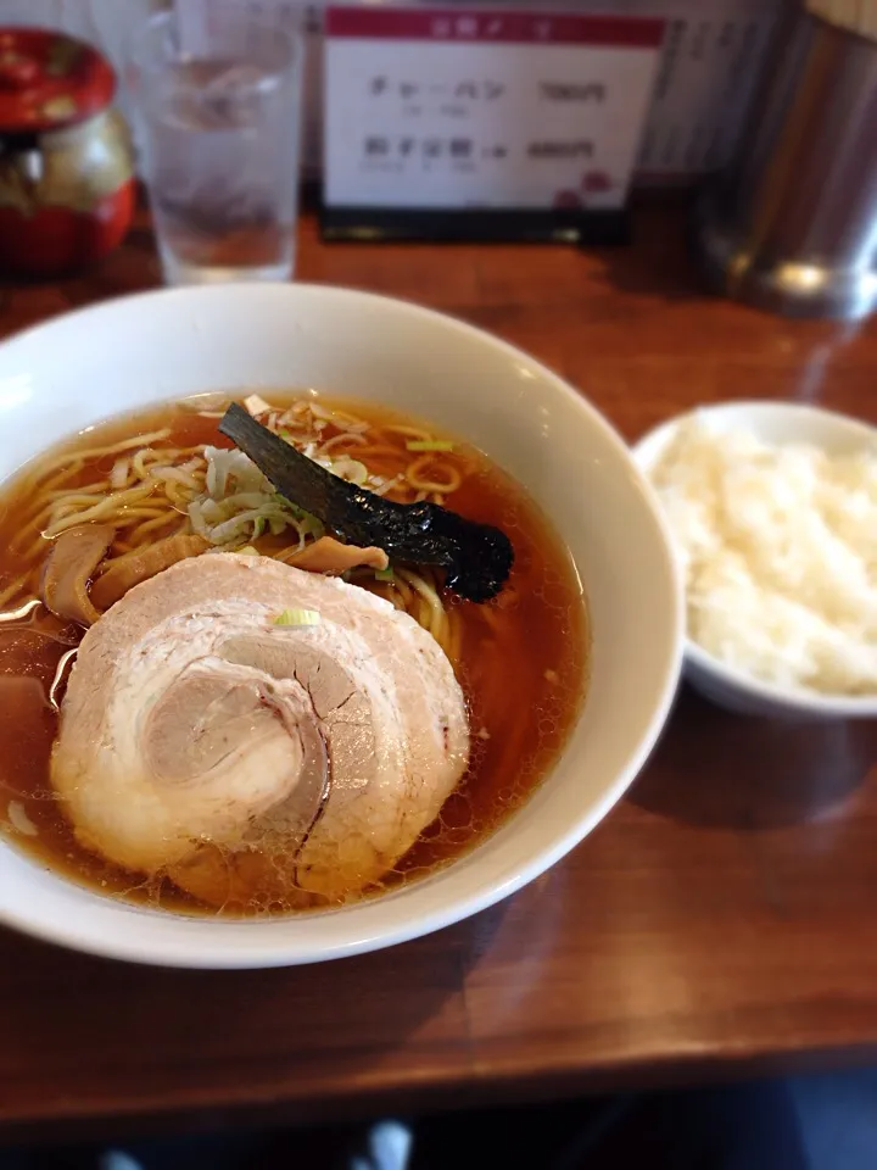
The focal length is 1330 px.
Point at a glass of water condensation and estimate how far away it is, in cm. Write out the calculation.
Position in the image: (219, 143)
Edge pixels: (210, 4), (232, 279)
Apparent size = √((232 - 210)² + (279 - 4)²) = 276 px
Actual size ≈ 10.9 cm
Depth = focal length × actual size / apparent size = 1330 × 10.9 / 276 = 52.5 cm
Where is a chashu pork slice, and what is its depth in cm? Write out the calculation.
Position in the image: (256, 729)
Edge pixels: (62, 725), (468, 733)
Apparent size = √((468 - 62)² + (733 - 725)²) = 406 px
Actual size ≈ 11.3 cm
Depth = focal length × actual size / apparent size = 1330 × 11.3 / 406 = 37.0 cm
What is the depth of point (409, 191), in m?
0.579
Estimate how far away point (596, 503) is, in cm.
41.3
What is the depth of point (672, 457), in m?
0.485
